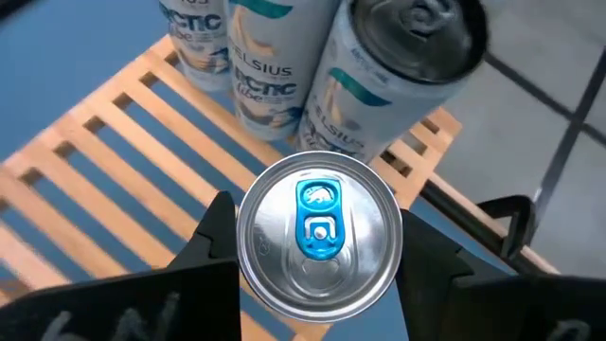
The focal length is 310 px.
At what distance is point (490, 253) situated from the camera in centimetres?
41.9

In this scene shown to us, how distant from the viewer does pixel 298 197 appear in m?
0.097

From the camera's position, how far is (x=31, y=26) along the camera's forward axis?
0.405m

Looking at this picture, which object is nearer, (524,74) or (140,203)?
(140,203)

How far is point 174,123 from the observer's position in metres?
0.240

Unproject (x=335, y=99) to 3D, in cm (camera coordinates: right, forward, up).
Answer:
(1.2, 13.1, 3.1)

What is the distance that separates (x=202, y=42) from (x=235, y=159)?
0.291 ft

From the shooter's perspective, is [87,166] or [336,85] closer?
[336,85]

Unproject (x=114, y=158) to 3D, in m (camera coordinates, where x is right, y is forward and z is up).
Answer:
(-0.143, 0.225, 0.010)

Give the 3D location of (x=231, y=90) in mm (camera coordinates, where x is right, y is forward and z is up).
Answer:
(-62, 251, 66)

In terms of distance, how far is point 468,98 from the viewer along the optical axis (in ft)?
4.575

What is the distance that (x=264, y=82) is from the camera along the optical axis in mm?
162

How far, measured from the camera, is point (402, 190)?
0.846 ft

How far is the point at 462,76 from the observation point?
10.6cm

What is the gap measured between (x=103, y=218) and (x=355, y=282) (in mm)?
199

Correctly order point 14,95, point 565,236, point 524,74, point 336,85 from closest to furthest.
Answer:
point 336,85 → point 14,95 → point 565,236 → point 524,74

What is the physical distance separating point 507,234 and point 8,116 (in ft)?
2.178

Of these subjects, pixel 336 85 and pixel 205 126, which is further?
pixel 205 126

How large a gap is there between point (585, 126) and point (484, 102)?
0.518 metres

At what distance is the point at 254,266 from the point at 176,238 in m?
0.159

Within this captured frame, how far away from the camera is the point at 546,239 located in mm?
1235

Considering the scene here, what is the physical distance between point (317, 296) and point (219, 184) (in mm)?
178

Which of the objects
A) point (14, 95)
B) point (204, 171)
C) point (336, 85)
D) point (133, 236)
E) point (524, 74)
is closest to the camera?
point (336, 85)
